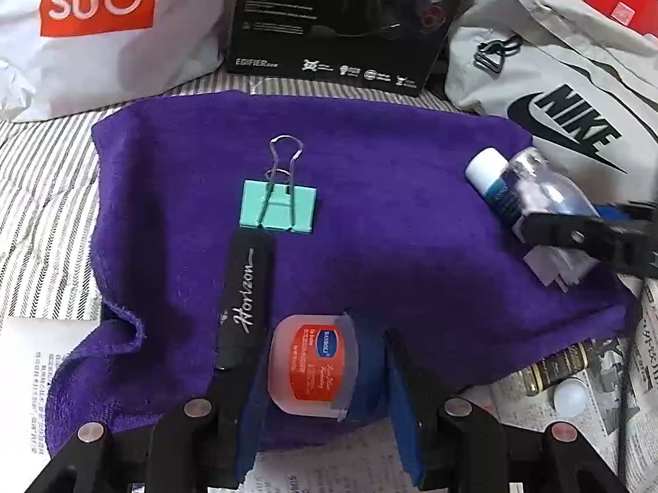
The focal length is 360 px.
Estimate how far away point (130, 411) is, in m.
0.110
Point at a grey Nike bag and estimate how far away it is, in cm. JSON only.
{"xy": [568, 96], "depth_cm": 28.6}
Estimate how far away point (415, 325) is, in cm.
19.6
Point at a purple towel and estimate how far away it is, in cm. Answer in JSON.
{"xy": [391, 203], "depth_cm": 24.9}
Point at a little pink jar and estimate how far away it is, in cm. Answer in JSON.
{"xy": [313, 367], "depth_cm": 10.4}
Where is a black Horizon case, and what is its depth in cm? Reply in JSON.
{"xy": [246, 297], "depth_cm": 17.1}
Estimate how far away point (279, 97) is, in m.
0.242
